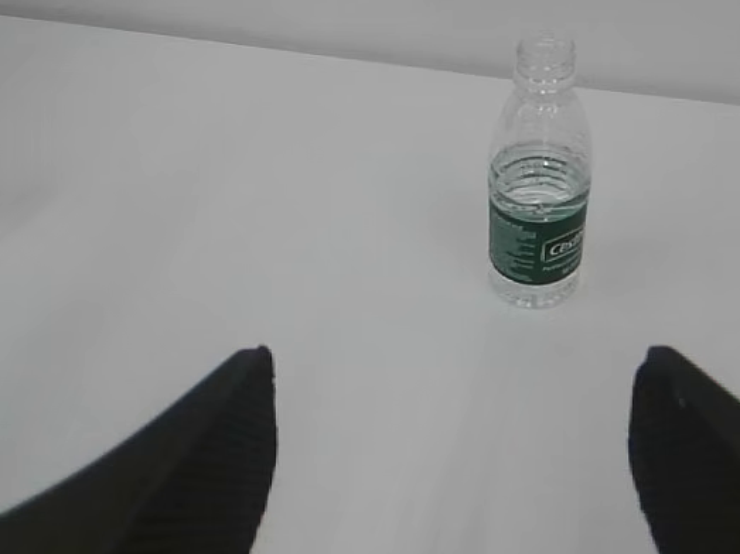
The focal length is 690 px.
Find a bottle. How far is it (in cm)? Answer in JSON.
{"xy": [538, 180], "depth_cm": 37.6}
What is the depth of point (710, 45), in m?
0.594
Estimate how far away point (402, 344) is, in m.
0.428
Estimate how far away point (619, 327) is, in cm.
43.3
